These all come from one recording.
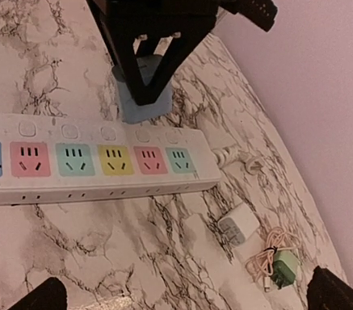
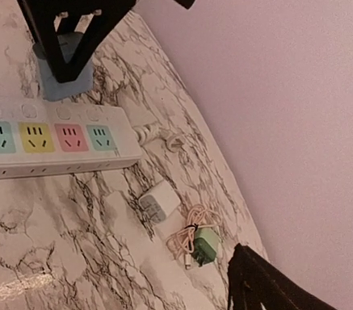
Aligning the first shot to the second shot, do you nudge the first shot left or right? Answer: Left.
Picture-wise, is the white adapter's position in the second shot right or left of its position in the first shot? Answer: Left.
